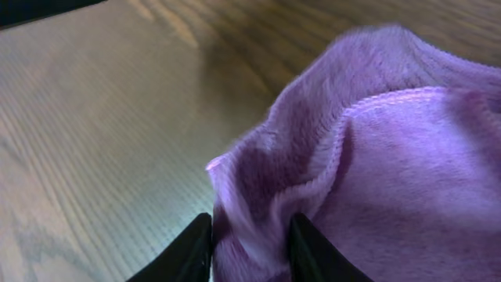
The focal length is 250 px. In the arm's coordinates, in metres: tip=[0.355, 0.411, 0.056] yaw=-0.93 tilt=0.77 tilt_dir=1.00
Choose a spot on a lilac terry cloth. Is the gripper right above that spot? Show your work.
Lilac terry cloth: at (369, 155)
Going straight down, the gripper lands at: (281, 226)
Gap right in the picture ~ 0.050 m
Gap up in the picture ~ 0.035 m
Picture right, in the arm's axes = (cos(yaw), sin(yaw)) = (cos(-0.93), sin(-0.93)) = (0.598, -0.802)
Picture up, in the arm's axes = (-sin(yaw), cos(yaw)) = (0.802, 0.598)
Move = gap right * picture right + gap up * picture up = 0.050 * (0.598, -0.802) + 0.035 * (0.802, 0.598) = (0.058, -0.019) m
Goal = tip + move = (0.355, 0.411) + (0.058, -0.019) = (0.413, 0.392) m
Distance to move = sqrt(0.058**2 + (-0.019)**2) = 0.061 m
Lined up (within 0.02 m)? 0.061 >= 0.02, so no
